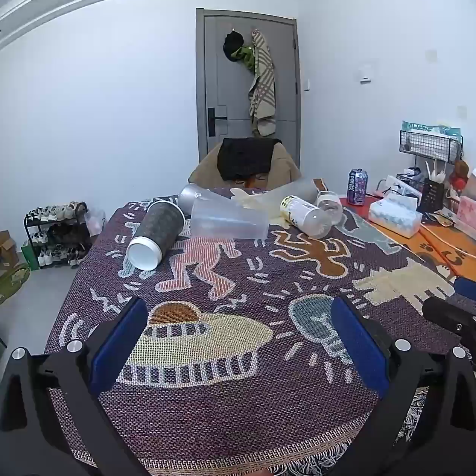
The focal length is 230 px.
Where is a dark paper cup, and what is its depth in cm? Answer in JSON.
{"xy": [155, 234], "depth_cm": 38.3}
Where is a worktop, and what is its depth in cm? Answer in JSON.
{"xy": [238, 413], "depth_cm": 16.8}
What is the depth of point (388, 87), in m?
0.84
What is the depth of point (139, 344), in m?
0.24
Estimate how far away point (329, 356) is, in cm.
22.4
